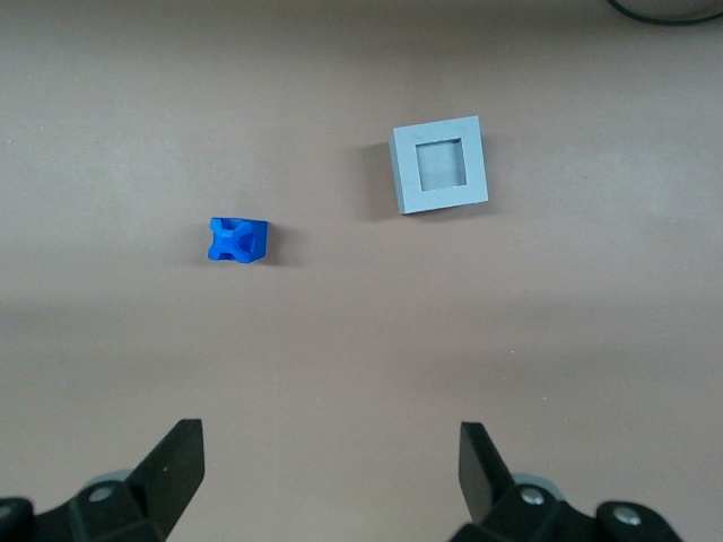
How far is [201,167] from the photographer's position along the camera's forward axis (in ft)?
1.736

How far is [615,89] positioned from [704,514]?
57.6cm

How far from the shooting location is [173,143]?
1.723 ft

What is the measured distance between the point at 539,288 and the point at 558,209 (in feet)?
0.337

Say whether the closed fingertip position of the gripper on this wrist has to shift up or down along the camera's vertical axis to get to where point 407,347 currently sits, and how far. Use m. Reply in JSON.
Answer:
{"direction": "down", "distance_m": 0.043}

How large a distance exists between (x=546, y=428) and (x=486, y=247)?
0.253 metres

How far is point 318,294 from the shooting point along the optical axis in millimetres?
548

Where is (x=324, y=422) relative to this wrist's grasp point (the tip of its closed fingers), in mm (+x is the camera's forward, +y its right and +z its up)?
(407, -44, -142)

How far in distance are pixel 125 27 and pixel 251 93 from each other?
164mm

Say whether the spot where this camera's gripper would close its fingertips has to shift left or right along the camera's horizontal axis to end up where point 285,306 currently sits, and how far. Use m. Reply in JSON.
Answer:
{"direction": "left", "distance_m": 0.093}

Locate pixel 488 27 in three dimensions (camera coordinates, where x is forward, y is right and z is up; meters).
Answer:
(0.522, 0.147, 0.295)

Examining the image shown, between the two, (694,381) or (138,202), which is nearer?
(138,202)

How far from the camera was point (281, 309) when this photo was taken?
54.9 centimetres

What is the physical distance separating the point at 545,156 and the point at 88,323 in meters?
0.609

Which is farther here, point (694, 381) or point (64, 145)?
point (694, 381)

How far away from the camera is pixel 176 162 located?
528 millimetres

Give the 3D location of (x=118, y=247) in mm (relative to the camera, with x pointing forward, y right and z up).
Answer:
(536, -308, 30)

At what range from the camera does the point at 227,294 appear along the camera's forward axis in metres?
0.545

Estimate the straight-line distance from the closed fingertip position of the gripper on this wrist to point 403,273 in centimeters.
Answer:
40.1

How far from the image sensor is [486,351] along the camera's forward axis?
0.559 m

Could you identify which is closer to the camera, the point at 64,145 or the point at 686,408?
the point at 64,145

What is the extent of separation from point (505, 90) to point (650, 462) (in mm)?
525

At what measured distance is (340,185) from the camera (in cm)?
53.7

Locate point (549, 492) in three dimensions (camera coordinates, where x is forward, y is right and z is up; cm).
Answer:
(9.6, 4.1, -5.0)

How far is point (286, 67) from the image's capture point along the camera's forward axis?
52.0 centimetres
